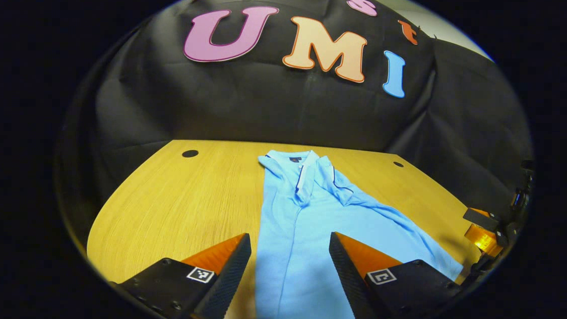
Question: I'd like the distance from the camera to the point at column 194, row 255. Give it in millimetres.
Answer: Somewhere near 82 millimetres.

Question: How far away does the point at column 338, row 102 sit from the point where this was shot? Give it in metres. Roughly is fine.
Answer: It's roughly 0.56 metres from the lens.

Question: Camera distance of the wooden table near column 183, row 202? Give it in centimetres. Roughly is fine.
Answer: The wooden table near column 183, row 202 sits about 25 centimetres away.

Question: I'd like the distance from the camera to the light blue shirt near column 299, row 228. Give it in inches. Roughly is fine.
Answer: The camera is 9 inches from the light blue shirt near column 299, row 228.

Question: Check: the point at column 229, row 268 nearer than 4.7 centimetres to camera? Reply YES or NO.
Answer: NO

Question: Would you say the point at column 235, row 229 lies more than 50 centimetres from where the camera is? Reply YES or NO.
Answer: NO

